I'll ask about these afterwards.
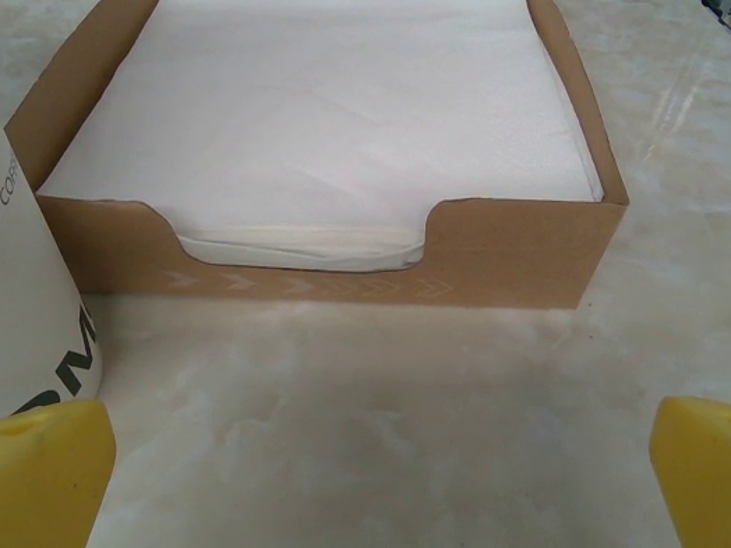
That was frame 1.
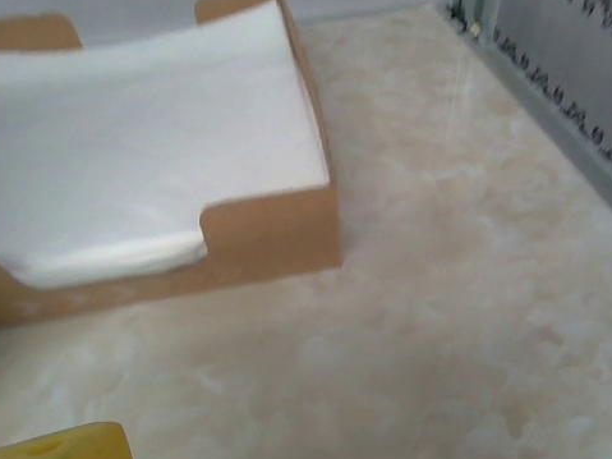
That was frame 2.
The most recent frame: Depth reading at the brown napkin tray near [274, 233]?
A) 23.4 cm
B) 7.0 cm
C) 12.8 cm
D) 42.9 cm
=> A
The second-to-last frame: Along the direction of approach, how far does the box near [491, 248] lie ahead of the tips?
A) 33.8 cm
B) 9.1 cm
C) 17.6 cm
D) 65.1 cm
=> B
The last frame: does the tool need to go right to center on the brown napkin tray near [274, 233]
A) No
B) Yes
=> A
